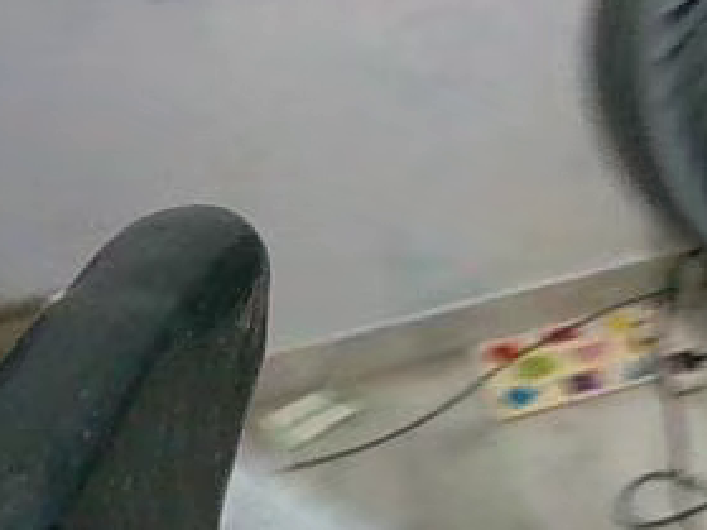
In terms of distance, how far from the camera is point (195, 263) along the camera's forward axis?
89mm

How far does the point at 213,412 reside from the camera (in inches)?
3.56

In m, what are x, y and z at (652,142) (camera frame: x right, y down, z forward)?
(0.144, -0.059, 0.482)

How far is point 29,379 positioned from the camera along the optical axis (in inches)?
2.79

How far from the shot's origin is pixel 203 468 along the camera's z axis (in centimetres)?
8.9

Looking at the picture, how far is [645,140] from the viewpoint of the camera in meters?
0.484

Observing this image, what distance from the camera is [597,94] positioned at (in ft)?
1.675

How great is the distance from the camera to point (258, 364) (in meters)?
0.108

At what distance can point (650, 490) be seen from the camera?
1.186m

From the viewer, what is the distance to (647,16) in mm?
464
